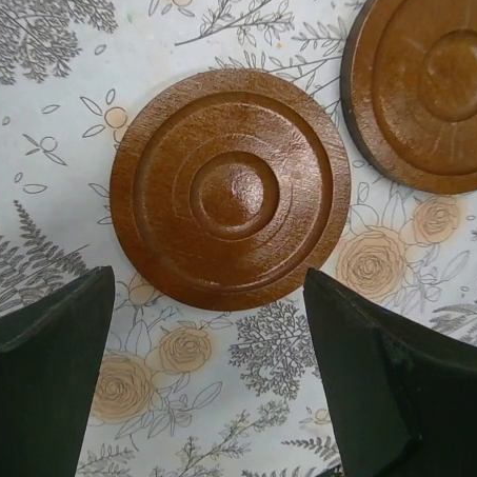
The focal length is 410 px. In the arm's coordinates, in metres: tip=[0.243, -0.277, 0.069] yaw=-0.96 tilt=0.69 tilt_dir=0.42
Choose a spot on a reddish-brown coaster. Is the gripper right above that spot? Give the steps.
Reddish-brown coaster: at (229, 197)
Going straight down, the gripper lands at: (195, 249)
Offset right in the picture ≈ 0.015 m
Offset up in the picture ≈ 0.024 m
Picture right, in the arm's axes = (cos(yaw), sin(yaw)) = (cos(-0.96), sin(-0.96)) = (0.574, -0.819)
Picture up, in the arm's axes = (-sin(yaw), cos(yaw)) = (0.819, 0.574)
Move = offset right × picture right + offset up × picture up = 0.015 × (0.574, -0.819) + 0.024 × (0.819, 0.574) = (0.028, 0.001) m
Target = tip + move = (0.243, -0.277) + (0.028, 0.001) = (0.271, -0.276) m
Distance to move = √(0.028² + 0.001²) = 0.028 m
Lined up (within 0.02 m)? 0.028 ≥ 0.02, so no
